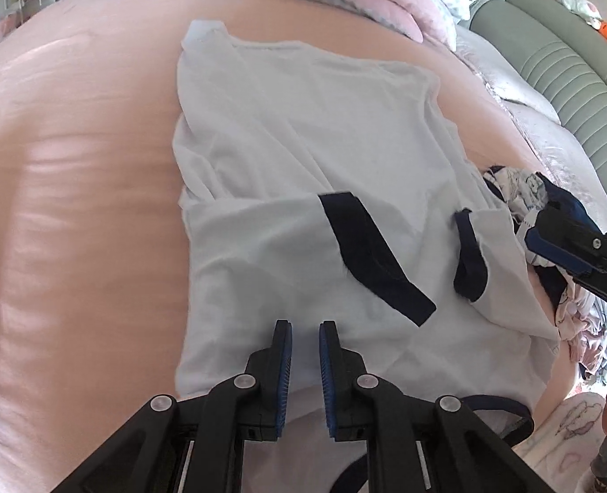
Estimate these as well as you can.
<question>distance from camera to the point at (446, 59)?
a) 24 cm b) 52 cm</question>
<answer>b)</answer>
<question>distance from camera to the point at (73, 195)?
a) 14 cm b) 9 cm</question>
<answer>a)</answer>
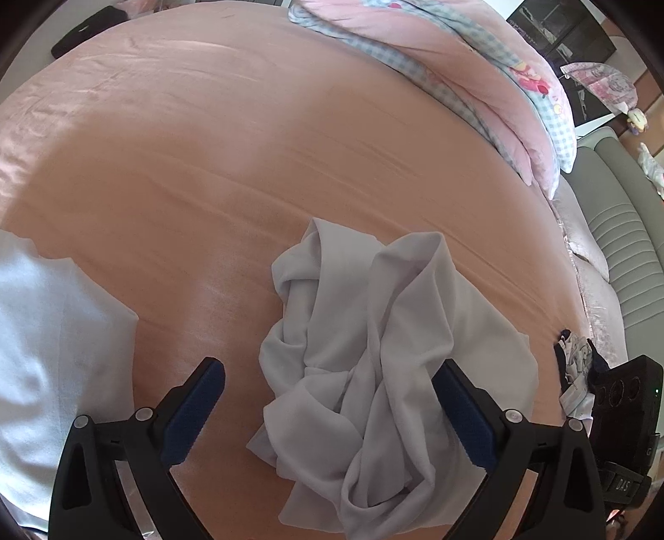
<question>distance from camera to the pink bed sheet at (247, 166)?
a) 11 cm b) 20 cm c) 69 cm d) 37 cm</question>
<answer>b)</answer>
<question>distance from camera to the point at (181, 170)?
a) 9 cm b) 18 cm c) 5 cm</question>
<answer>b)</answer>
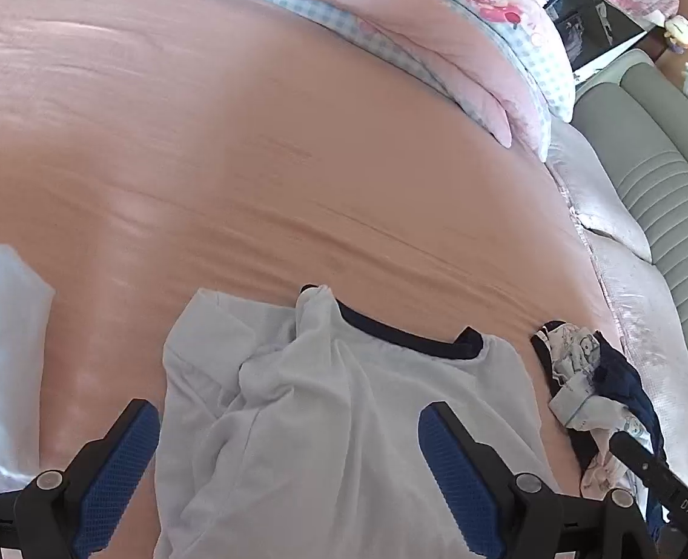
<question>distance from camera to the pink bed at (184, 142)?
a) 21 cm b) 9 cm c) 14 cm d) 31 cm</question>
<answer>d)</answer>
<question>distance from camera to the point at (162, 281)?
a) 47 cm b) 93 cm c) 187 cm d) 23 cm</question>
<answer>d)</answer>
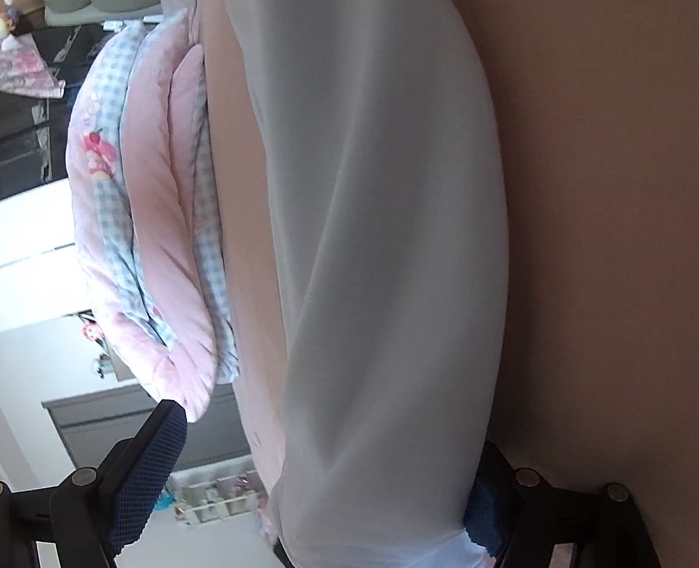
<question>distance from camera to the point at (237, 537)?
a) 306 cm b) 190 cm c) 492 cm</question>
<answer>b)</answer>
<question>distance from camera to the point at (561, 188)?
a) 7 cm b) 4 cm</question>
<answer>a)</answer>
